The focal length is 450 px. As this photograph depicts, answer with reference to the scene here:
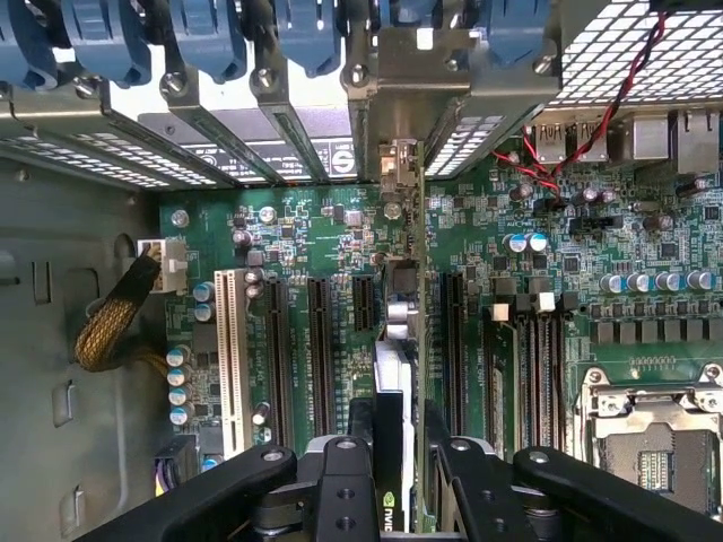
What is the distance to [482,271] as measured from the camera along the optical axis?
0.682 feet

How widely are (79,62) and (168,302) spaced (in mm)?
130

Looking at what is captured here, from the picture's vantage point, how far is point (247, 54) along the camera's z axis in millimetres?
96

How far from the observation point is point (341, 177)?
0.646ft

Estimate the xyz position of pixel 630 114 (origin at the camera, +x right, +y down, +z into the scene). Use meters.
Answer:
(0.108, -0.065, 0.177)

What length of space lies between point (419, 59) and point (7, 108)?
3.62 inches

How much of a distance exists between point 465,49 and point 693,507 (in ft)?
0.782

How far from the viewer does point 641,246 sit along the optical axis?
207mm

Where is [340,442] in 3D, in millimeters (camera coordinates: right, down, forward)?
(-6, 45, 120)

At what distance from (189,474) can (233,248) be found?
10.5cm

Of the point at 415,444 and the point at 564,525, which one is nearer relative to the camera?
the point at 564,525

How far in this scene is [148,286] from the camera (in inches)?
6.24

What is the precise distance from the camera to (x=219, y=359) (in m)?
0.196

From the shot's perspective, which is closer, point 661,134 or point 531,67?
point 531,67

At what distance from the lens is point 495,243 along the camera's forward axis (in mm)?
207

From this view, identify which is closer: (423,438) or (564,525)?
(564,525)

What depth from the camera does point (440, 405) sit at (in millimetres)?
210

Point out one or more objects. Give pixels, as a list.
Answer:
- gpu (418, 306)
